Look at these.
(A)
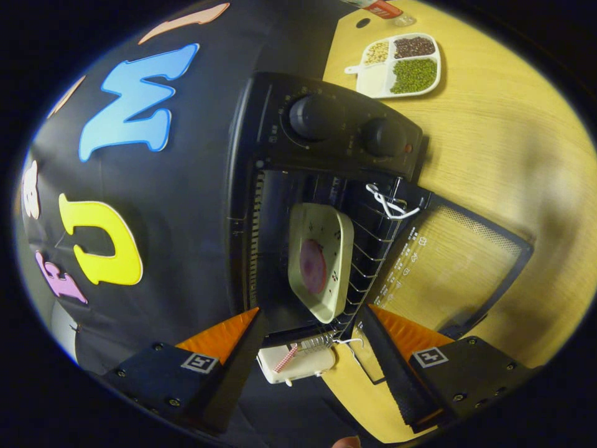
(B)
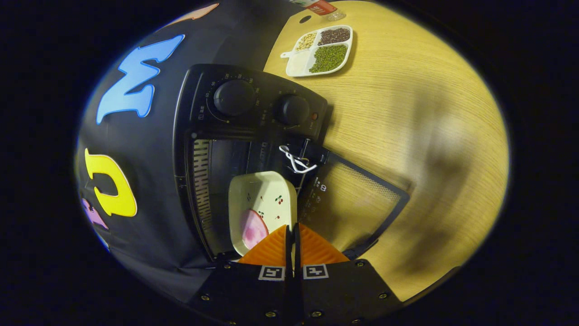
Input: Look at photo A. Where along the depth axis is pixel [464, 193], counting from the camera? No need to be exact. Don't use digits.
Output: Fourteen centimetres
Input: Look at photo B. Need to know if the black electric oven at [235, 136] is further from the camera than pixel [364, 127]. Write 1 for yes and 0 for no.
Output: 0
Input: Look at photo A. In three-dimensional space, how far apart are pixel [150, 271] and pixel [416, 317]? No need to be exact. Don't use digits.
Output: Sixty-one centimetres
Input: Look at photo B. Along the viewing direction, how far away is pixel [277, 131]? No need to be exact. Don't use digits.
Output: Sixteen centimetres
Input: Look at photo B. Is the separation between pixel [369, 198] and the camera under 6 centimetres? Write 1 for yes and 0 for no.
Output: 0
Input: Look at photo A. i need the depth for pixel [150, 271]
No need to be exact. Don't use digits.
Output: Forty-three centimetres
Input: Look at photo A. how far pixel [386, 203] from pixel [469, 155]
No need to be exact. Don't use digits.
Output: Eleven centimetres
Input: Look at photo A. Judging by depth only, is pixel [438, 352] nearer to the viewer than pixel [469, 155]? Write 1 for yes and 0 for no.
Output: 1
